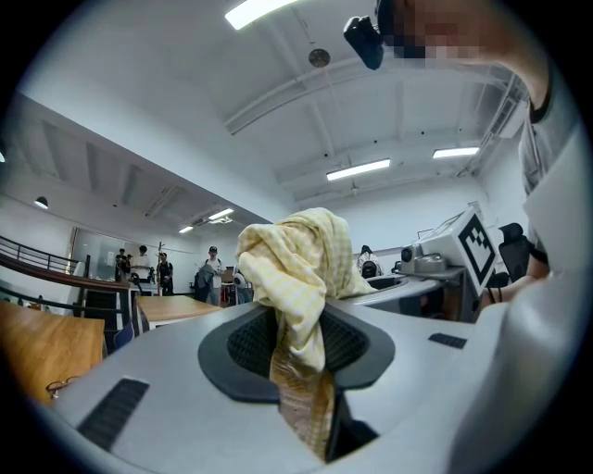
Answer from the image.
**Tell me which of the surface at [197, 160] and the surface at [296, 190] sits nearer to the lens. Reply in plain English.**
The surface at [197, 160] sits closer.

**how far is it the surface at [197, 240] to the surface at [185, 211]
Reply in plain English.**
1.80 metres

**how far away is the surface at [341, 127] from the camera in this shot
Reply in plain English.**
Depth: 1.88 metres.

